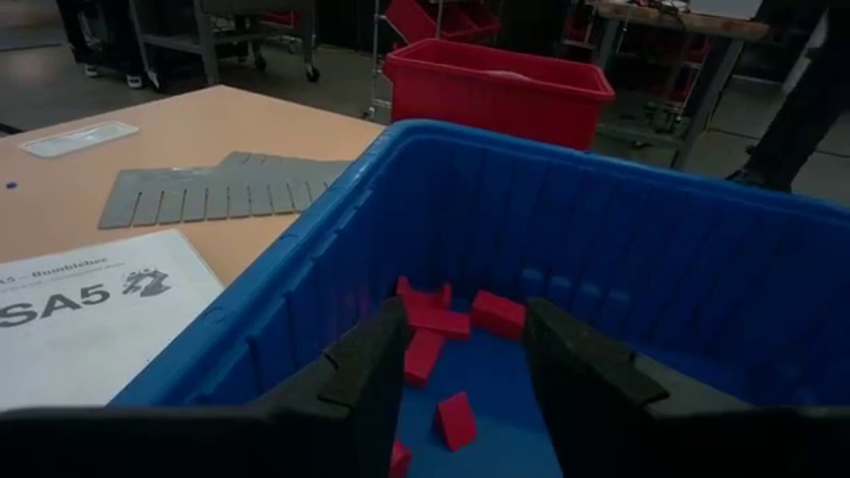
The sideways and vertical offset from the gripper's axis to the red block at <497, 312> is 5.5 centimeters right and 14.7 centimeters down.
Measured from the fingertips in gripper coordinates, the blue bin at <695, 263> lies 21.2 centimeters right, 8.3 centimeters down and 23.3 centimeters forward.
